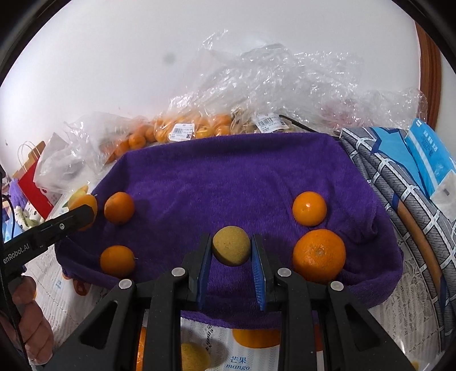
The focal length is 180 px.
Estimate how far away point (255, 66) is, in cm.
27.8
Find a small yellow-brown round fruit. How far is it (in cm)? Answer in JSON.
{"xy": [231, 249], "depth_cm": 10.3}
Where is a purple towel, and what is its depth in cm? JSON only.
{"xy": [242, 177], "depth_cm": 21.6}
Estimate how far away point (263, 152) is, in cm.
23.5
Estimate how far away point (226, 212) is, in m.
0.18
